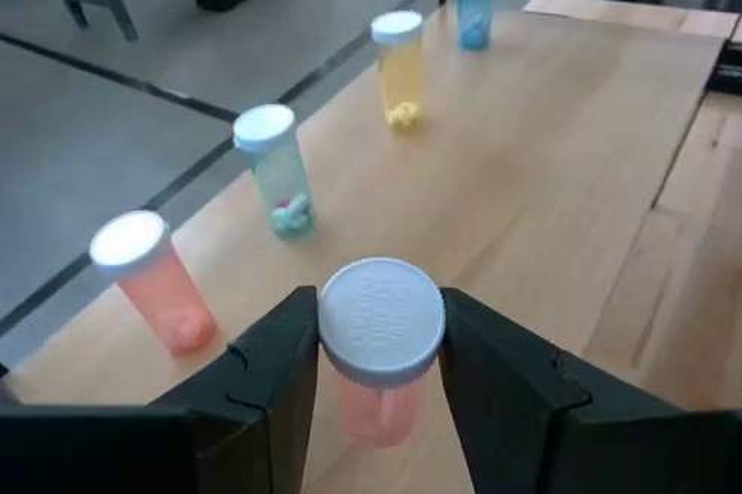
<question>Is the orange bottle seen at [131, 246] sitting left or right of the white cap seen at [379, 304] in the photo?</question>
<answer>left</answer>
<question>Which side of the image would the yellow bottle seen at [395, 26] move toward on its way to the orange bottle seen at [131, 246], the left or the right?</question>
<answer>left</answer>
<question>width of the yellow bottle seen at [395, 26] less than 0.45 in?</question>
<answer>no</answer>
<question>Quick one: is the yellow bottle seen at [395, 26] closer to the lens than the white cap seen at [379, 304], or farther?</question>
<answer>farther</answer>
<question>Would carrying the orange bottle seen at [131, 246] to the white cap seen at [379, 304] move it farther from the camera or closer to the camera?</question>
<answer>closer</answer>
